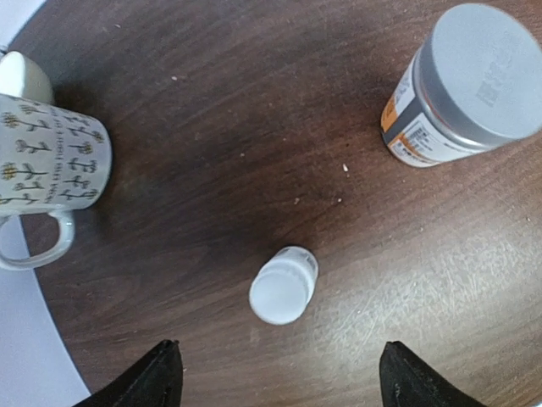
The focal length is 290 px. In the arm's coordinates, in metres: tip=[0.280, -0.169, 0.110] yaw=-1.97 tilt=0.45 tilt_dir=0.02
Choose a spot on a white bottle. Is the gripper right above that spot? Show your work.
White bottle: pixel (281, 292)
Where the gripper would land: (298, 316)
Offset right in the picture: about -0.008 m
Offset up in the picture: about 0.012 m
Picture right, in the arm's axes = (cos(yaw), sin(yaw)) = (cos(-1.97), sin(-1.97)) = (-0.389, -0.921)
Picture up, in the arm's axes = (-sin(yaw), cos(yaw)) = (0.921, -0.389)
Move = offset right * picture right + offset up * picture up = -0.008 * (-0.389, -0.921) + 0.012 * (0.921, -0.389) = (0.014, 0.003) m
New position = tip + move = (0.280, -0.169) + (0.014, 0.003) = (0.294, -0.166) m
Length of the move = sqrt(0.014^2 + 0.003^2) = 0.014 m
Lined up (within 0.02 m)? 0.014 < 0.02, so yes
